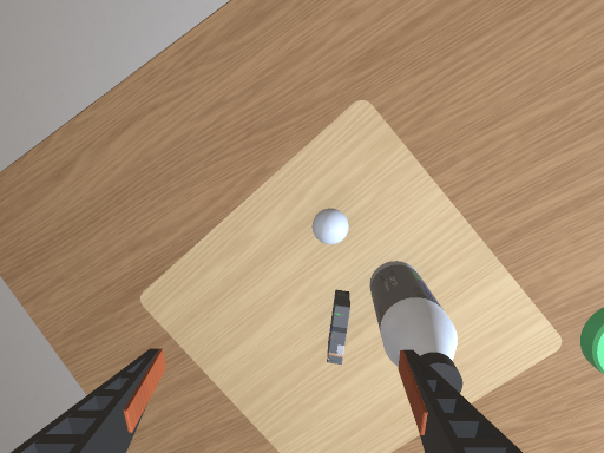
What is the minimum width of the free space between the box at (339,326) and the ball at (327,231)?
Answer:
0.061 m
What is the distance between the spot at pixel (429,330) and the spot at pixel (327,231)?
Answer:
0.144 m
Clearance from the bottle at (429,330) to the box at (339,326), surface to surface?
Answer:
0.025 m
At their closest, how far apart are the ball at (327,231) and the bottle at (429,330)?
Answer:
0.056 m
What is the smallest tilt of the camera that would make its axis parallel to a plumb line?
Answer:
13 deg
